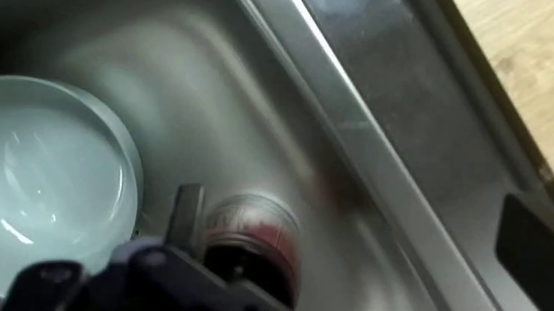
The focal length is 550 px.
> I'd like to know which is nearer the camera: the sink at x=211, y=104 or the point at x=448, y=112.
It looks like the point at x=448, y=112 is nearer.
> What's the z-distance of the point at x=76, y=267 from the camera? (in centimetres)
I'd estimate 11 centimetres.
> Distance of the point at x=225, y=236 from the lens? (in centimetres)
Around 39 centimetres.
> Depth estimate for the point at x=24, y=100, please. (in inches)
About 18 inches.
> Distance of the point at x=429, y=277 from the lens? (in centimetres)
It's roughly 32 centimetres from the lens.
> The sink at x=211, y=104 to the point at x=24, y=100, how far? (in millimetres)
That's roughly 159 millimetres.
